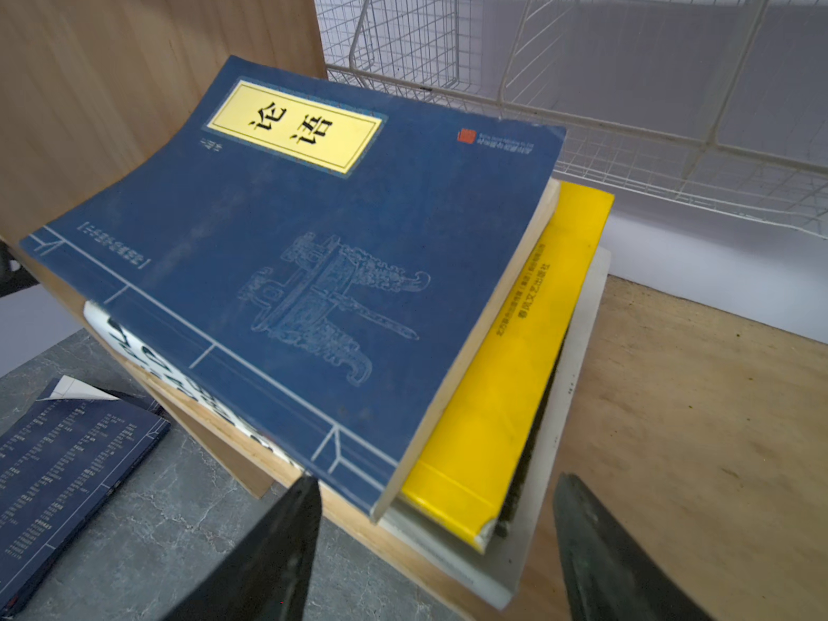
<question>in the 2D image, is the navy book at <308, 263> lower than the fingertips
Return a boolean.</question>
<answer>false</answer>
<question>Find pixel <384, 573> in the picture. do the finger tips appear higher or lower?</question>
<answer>higher</answer>
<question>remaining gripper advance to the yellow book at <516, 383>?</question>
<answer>about 26 millimeters</answer>
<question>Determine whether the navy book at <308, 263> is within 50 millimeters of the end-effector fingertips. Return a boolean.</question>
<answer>false</answer>
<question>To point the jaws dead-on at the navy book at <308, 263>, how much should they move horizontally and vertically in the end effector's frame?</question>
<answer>left by 46 millimeters / up by 37 millimeters</answer>
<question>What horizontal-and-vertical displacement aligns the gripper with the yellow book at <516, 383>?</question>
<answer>right by 27 millimeters / up by 14 millimeters</answer>
